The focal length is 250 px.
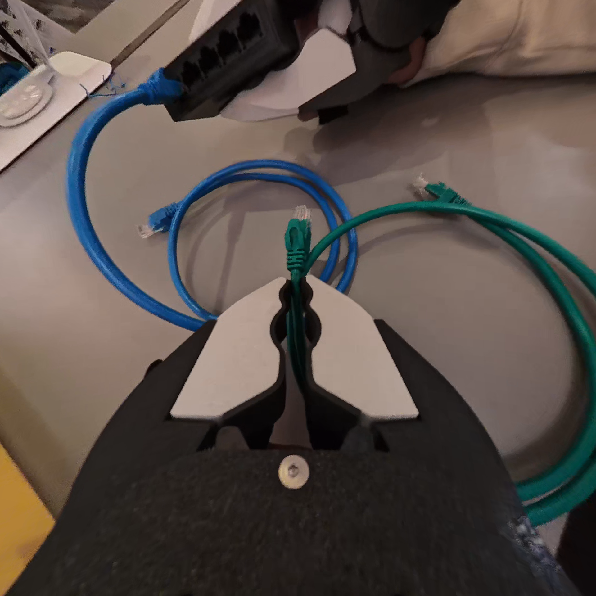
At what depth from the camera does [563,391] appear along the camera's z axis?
0.415ft

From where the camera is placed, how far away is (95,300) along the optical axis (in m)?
0.205

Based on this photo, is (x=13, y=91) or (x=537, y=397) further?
(x=13, y=91)

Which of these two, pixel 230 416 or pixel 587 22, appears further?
pixel 587 22

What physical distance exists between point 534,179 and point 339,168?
0.134 meters

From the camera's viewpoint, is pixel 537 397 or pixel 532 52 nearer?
pixel 537 397

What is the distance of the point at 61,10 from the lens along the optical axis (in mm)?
2418

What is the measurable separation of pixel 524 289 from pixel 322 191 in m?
0.149

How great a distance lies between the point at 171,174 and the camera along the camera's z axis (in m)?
0.244

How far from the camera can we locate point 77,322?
0.658 ft

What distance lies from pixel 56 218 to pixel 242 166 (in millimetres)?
209

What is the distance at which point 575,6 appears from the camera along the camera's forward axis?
6.51 inches

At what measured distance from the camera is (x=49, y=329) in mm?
203

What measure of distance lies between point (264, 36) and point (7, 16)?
2389 mm

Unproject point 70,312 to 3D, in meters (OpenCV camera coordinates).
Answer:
(-0.186, 0.012, 0.205)

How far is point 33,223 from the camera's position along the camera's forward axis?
0.257 meters

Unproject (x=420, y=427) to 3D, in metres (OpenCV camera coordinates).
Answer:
(0.030, 0.031, 0.060)

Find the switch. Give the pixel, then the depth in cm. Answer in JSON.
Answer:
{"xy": [225, 67], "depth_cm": 14.1}
